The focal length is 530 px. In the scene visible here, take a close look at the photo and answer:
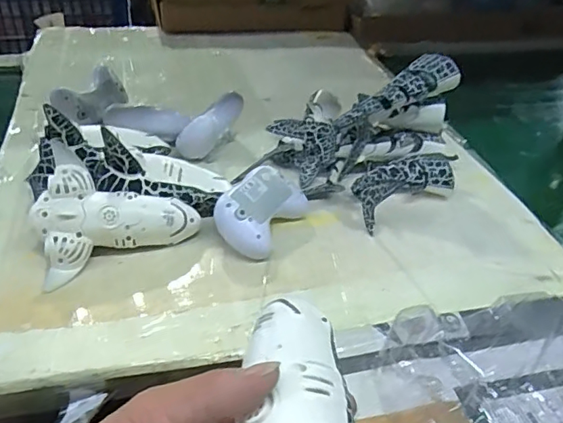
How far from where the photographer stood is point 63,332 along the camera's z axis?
1.421ft

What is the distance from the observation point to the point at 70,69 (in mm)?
918

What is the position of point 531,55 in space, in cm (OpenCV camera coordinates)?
(51.9, -32.4, 111.5)

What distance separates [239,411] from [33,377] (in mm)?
240

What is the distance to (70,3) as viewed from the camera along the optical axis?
64.08 inches

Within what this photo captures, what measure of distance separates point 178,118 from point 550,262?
18.09 inches

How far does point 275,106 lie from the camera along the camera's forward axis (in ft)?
2.739

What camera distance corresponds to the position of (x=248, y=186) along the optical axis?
534 mm

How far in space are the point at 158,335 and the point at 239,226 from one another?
130 mm

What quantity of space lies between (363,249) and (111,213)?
0.256 meters

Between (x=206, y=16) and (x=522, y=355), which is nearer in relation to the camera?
(x=522, y=355)

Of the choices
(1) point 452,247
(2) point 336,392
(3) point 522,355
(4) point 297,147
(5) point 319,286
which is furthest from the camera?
(4) point 297,147

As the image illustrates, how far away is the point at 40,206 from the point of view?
48.3cm

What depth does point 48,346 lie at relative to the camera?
42.2cm

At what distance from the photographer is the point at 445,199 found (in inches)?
24.52

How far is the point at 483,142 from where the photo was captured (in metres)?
0.772

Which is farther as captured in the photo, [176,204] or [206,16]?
[206,16]

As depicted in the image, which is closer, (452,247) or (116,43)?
(452,247)

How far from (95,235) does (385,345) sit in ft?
0.925

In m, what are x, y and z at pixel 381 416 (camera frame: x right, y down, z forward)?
(0.076, 0.156, 0.404)

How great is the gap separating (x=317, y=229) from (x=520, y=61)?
2.416 feet

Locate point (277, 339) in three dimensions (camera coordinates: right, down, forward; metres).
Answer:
(-0.002, 0.065, 0.265)

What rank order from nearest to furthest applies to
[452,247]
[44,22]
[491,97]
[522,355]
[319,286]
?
[522,355], [319,286], [452,247], [491,97], [44,22]
